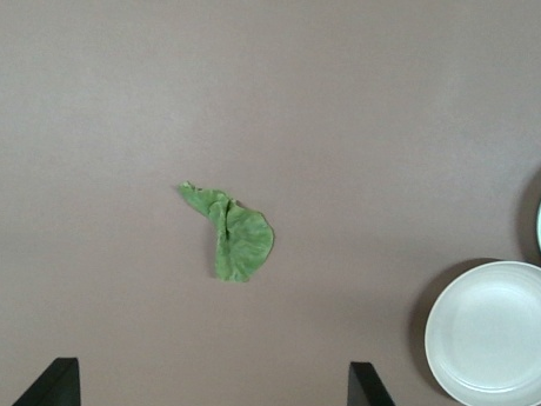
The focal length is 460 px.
Q: depth of the surface at [105, 220]
Tell me briefly.
A: 594 millimetres or so.
Q: the depth at the surface at [214, 247]? Tell me briefly.
A: I'd estimate 599 millimetres.
Q: So how far is the surface at [131, 186] from the surface at [528, 93]? Tell me briefly.
A: Estimated: 522 millimetres.
Q: What distance separates the surface at [46, 30] from the camera? Tell me briefly.
A: The depth is 577 millimetres.
Q: What is the depth value of the surface at [194, 364]? Tell me briefly.
A: Roughly 608 millimetres from the viewpoint.
Q: the depth at the surface at [494, 180]? Tell me briefly.
A: The camera is 599 millimetres from the surface at [494, 180].
Q: Work out how far the surface at [131, 186] is from the camera's viewpoint. Tell me briefly.
A: Estimated at 592 millimetres.
